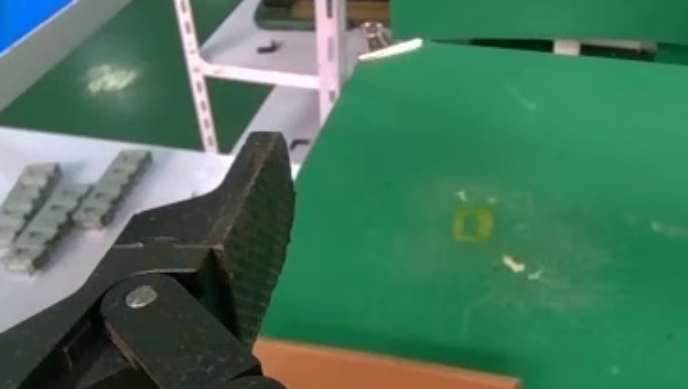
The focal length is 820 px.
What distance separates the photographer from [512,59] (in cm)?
85.5

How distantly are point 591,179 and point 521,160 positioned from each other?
0.07m

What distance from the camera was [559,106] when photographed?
785 mm

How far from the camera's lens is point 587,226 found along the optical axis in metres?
0.65

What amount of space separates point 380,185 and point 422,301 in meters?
0.14

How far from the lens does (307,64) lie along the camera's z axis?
5.691 ft

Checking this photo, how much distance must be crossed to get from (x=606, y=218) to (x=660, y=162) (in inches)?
3.79

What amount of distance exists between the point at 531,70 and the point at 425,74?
0.364 feet

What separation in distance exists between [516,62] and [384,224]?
0.28m

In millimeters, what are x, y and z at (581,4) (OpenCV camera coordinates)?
(389, -309, 1276)

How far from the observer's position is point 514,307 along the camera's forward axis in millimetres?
599

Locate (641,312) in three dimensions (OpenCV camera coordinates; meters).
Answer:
(0.218, 0.088, 0.583)

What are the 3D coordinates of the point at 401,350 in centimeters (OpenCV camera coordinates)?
(4.2, 10.6, 58.0)

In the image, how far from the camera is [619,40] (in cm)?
128.9

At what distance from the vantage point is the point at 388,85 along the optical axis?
83.1cm

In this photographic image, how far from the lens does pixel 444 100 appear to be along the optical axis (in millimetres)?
805

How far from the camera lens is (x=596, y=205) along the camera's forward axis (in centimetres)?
67.2

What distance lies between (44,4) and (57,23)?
0.39 inches
